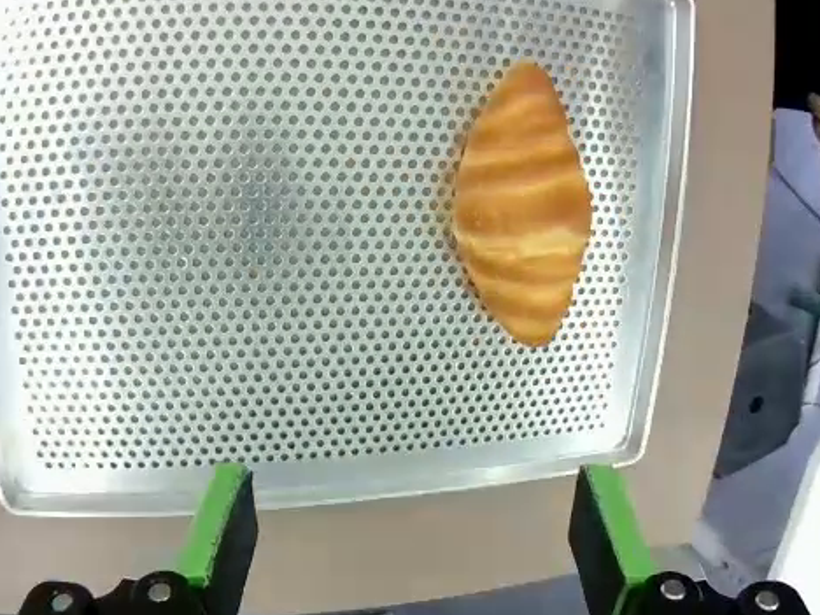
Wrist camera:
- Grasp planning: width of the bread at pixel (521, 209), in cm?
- 7 cm.
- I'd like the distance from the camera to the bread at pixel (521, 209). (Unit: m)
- 0.29 m.
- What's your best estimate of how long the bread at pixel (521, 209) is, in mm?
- 145 mm.
